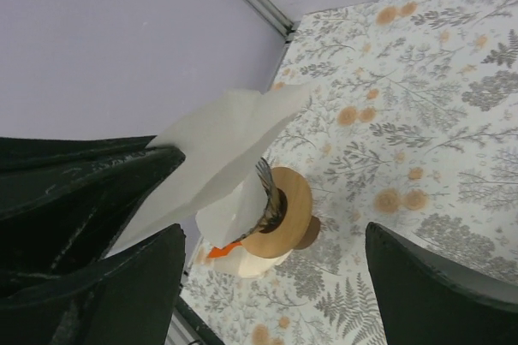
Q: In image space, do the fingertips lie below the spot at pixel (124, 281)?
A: No.
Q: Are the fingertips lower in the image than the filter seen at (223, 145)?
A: Yes.
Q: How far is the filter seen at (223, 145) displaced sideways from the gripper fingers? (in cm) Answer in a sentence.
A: With respect to the gripper tips, the lateral displacement of the filter seen at (223, 145) is 2.2 centimetres to the left.
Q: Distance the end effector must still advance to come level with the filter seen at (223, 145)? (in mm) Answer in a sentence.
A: Along where the gripper points, the separation between its tips and the filter seen at (223, 145) is 33 millimetres.
